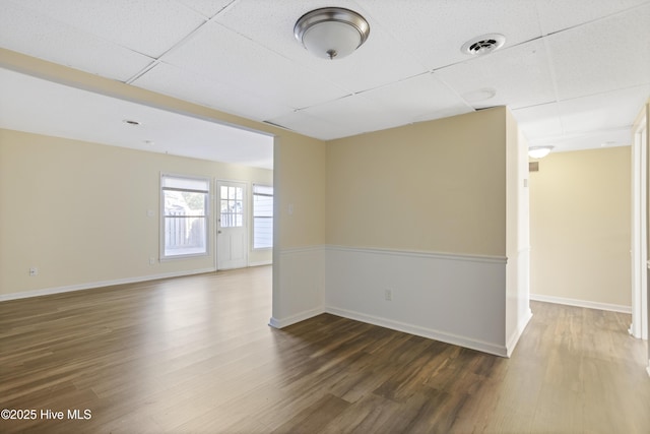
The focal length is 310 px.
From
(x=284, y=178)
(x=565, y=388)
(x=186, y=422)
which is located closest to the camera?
(x=186, y=422)

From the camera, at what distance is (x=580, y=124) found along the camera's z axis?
11.0 feet

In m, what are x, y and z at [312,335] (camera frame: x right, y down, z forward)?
(-0.14, 1.30, 3.35)

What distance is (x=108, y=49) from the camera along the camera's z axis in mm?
1955

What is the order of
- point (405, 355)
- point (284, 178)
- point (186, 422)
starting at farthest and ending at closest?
point (284, 178)
point (405, 355)
point (186, 422)

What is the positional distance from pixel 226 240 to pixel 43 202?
3.40 m

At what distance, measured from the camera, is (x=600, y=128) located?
349cm

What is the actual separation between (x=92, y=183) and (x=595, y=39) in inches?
264

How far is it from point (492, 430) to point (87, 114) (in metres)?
5.04

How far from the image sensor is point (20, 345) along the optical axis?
302cm

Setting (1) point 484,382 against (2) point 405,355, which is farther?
(2) point 405,355

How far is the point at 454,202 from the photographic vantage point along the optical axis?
3.19 metres

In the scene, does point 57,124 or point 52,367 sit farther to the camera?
point 57,124

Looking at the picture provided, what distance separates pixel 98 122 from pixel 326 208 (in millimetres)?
3258

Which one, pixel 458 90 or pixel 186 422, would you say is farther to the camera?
pixel 458 90

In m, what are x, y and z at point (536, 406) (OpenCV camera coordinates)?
(1.46, 1.30, 2.12)

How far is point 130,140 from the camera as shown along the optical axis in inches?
202

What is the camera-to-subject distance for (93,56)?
204 centimetres

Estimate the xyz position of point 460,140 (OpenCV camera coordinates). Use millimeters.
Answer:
(1389, -780, 3145)

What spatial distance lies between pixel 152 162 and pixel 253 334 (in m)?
4.50

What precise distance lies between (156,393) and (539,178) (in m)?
5.52

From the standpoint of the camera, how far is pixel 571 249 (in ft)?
14.9

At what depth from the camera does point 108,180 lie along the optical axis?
18.2ft
